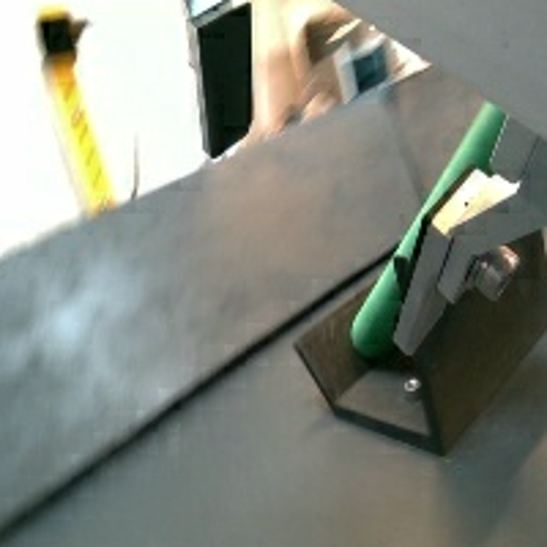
what's the real distance the rod at (381, 310) to the surface at (387, 274)
(in cm) Leave out the unit. Answer: 1.7
How much distance lies between the surface at (540, 351) and the surface at (463, 403), point to point, in cm? Leave out the unit. Answer: 6.7
what is distance of the rod at (381, 310) to the camera
(in cm) Leave out the unit. Answer: 25.5
Report the depth value at the surface at (463, 403). (in cm) Leave out the unit. Answer: 20.6
Quick one: depth of the surface at (447, 458), in cm? Leave out the unit. Answer: 19.5
